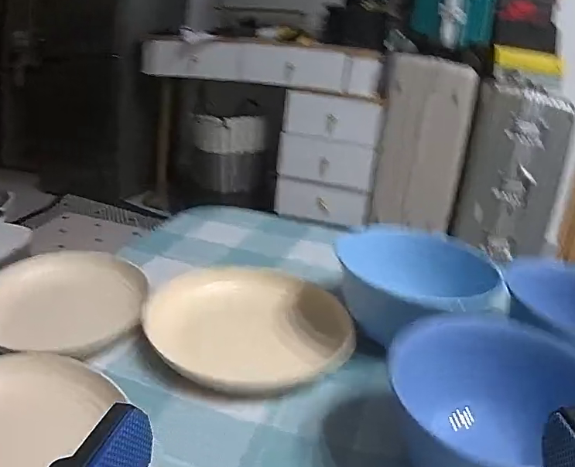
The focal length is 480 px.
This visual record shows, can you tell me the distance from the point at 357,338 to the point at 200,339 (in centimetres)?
15.6

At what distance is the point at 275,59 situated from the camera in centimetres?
163.6

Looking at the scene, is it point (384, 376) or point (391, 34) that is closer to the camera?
point (384, 376)

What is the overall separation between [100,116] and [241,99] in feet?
2.141

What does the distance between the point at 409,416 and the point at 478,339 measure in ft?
0.418

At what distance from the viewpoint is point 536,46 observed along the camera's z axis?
1.428 m

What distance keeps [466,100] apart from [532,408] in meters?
1.338

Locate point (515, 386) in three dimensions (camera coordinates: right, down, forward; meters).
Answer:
(0.180, 0.121, 0.333)

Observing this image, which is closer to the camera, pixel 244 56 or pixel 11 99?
pixel 244 56

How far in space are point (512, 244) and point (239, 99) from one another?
1.362m

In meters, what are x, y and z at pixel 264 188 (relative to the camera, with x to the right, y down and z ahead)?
(-0.096, -0.186, 1.945)

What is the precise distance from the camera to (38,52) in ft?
6.416

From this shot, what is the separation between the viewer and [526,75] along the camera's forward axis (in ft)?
4.804

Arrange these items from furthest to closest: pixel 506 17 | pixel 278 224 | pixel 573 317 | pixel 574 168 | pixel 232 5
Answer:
pixel 232 5 → pixel 574 168 → pixel 506 17 → pixel 278 224 → pixel 573 317

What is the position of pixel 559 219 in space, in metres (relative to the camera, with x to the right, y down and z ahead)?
(1.237, -0.087, 1.919)

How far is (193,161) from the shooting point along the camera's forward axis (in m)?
1.903

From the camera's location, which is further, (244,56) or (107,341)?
(244,56)

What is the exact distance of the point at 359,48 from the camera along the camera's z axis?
5.196ft

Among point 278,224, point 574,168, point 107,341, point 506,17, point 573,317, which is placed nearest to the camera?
point 107,341

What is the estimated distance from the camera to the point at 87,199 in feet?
6.775

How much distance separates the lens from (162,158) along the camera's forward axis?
2.063m

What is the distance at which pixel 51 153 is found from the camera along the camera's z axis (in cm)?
209.9

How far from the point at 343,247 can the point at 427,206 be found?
1240 mm
